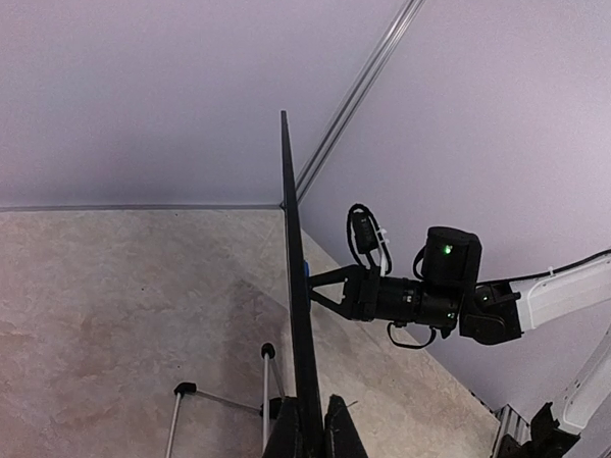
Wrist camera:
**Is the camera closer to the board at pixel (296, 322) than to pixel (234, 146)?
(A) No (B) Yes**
(B) Yes

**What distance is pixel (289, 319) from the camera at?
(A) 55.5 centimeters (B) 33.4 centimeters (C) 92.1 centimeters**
(A) 55.5 centimeters

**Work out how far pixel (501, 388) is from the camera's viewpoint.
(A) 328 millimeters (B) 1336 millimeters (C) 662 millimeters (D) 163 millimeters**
(C) 662 millimeters

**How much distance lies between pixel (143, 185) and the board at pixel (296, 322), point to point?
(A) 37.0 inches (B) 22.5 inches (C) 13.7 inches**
(B) 22.5 inches

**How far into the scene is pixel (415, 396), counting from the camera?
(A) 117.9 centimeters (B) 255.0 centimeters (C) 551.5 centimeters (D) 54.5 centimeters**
(D) 54.5 centimeters

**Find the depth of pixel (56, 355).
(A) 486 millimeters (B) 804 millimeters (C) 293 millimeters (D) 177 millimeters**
(C) 293 millimeters

